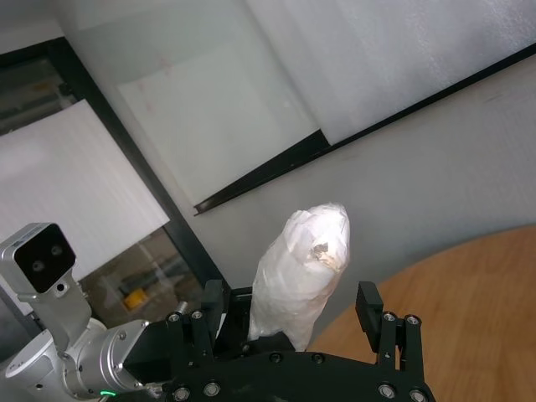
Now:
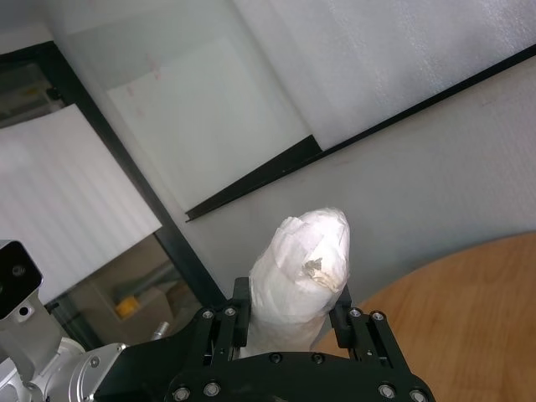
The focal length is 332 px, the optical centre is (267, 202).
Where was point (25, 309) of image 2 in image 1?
[62, 286]
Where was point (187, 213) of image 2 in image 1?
[195, 207]
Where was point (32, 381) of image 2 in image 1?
[66, 351]
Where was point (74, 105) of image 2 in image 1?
[84, 100]
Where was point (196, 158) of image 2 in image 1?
[205, 153]
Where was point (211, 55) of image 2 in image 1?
[221, 51]
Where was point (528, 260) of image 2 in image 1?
[529, 251]
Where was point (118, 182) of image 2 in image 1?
[127, 176]
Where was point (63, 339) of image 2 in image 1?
[90, 317]
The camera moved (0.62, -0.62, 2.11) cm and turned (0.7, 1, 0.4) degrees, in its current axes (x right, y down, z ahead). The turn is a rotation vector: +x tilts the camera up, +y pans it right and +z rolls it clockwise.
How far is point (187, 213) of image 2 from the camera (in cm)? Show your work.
Match in image 1: (195, 207)
Lens distortion: small
Corrected for the turn = (195, 207) rotated by (-0.7, -1, -0.4) degrees = (189, 212)
Shift in x = 189 - 187 = 2 px, too small to triangulate
Depth by eye ~ 186.9 cm
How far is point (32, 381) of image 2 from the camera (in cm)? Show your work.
Match in image 1: (66, 351)
Lens distortion: small
Corrected for the turn = (66, 351) rotated by (-0.7, -1, -0.4) degrees = (58, 359)
Shift in x = 58 - 32 = 26 px
Pixels from centre = 58 - 267 = -209 px
Depth = (focal length * move right - pixels from centre * move ahead) / shift = (332 * 0.62 - (-209) * 2.11) / 26 = (205.84 - (-440.99)) / 26 = 646.83 / 26 = 24.9 cm
